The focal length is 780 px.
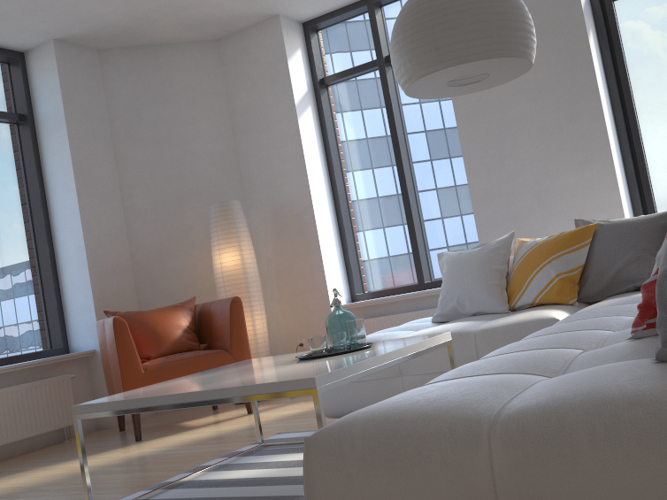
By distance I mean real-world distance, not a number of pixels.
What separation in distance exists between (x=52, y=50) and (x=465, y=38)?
4126 mm

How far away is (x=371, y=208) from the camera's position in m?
6.50

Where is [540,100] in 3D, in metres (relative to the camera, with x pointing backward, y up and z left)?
(-5.30, 1.01, -1.40)

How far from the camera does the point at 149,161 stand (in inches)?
253

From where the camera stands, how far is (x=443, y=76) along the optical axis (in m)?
3.13

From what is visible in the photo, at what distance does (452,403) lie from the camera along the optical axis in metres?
1.54

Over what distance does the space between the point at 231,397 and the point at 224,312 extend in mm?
2812

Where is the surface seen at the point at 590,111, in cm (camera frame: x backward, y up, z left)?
(-513, 91, -169)

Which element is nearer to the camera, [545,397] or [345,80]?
[545,397]

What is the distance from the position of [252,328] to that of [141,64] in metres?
2.41

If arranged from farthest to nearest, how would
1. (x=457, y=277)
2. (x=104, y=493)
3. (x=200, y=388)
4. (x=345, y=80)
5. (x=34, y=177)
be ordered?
(x=345, y=80)
(x=34, y=177)
(x=457, y=277)
(x=104, y=493)
(x=200, y=388)

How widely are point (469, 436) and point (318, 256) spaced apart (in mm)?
4836

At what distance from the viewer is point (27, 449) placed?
536 centimetres

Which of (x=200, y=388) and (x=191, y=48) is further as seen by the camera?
(x=191, y=48)

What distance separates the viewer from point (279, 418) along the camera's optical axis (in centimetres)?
484

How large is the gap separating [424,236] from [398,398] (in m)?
4.64

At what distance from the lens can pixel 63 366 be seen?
5.75 m

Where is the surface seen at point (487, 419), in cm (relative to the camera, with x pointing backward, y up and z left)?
(-144, -31, -28)

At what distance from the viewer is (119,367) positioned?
4.90 m

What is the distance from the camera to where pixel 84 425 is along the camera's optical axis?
19.0 ft

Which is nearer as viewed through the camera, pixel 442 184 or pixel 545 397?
pixel 545 397

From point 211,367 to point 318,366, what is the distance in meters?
2.56

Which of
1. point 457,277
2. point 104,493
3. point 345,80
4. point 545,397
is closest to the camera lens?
point 545,397
